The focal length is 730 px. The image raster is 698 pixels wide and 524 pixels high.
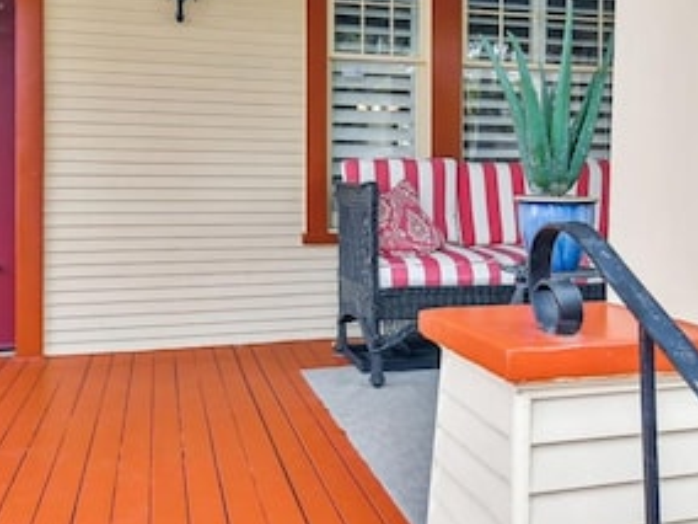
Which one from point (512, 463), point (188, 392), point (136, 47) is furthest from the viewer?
point (136, 47)

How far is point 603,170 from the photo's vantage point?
4084 millimetres

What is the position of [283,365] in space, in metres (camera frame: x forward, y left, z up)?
(3.57, 0.32, -0.49)

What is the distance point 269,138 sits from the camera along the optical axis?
3911mm

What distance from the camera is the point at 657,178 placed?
123 centimetres

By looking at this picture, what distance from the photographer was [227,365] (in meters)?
3.57

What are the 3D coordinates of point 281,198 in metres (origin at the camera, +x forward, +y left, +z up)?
(3.96, 0.37, 0.36)

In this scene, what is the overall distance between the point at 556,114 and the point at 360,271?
1.52 meters

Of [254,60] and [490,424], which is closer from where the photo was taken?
[490,424]

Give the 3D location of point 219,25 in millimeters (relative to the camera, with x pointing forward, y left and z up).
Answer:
(3775, 689, 1261)

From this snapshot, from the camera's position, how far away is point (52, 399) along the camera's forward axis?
3016 millimetres

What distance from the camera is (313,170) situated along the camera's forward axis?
3965mm

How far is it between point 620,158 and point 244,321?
9.55ft

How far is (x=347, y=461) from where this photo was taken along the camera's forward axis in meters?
2.39

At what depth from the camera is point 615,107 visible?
1306 mm

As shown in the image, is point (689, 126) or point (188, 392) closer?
point (689, 126)

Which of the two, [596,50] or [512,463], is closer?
[512,463]

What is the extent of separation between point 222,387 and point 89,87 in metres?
1.68

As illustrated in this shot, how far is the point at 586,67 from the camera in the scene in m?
4.50

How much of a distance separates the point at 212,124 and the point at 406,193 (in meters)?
1.10

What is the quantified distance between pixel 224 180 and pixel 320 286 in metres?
0.79

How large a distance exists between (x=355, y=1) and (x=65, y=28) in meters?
1.56

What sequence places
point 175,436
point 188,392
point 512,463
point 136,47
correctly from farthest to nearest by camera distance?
point 136,47 → point 188,392 → point 175,436 → point 512,463
